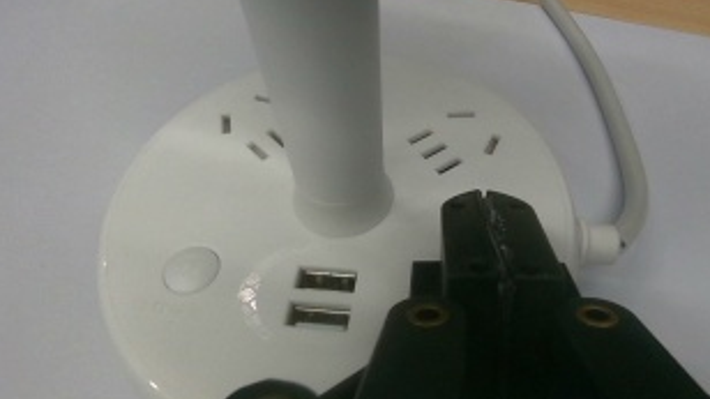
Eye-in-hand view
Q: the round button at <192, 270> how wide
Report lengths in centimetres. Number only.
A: 1.3
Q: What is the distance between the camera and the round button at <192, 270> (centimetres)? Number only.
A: 11.5
